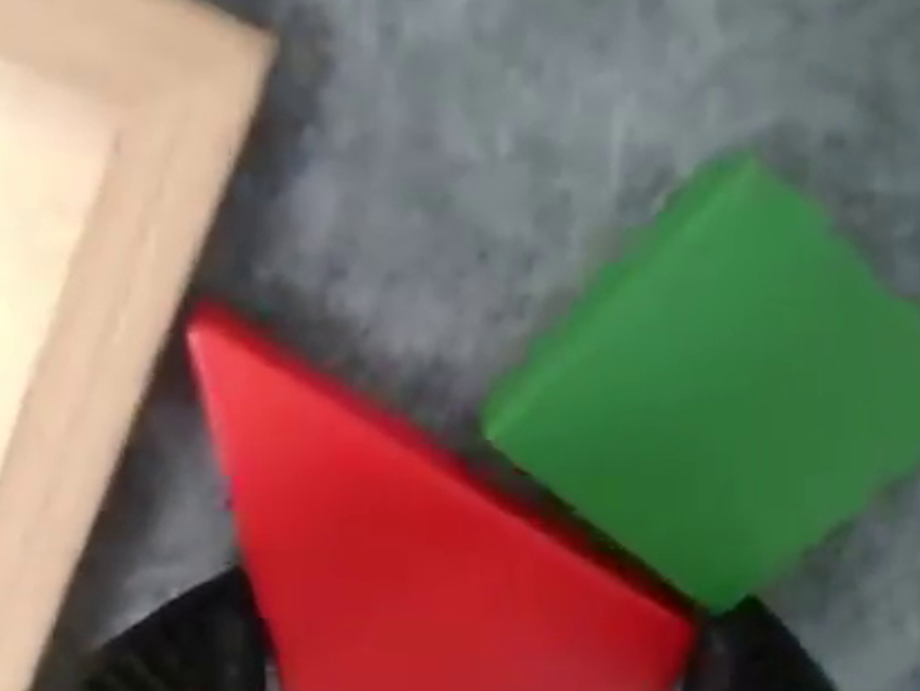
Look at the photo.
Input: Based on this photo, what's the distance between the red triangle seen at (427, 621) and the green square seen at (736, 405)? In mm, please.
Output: Straight line: 39 millimeters.
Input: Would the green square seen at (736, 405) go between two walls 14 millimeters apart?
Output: No.
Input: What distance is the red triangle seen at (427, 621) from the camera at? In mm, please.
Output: The camera is 110 millimeters from the red triangle seen at (427, 621).
